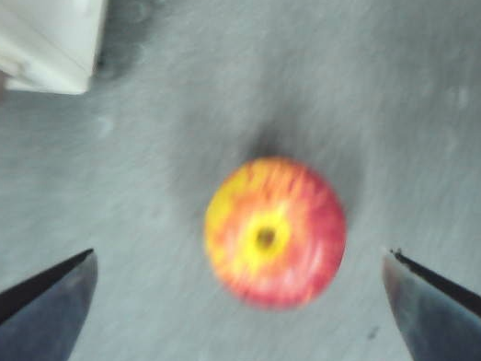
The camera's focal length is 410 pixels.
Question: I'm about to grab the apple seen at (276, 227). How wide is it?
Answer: 2.8 inches.

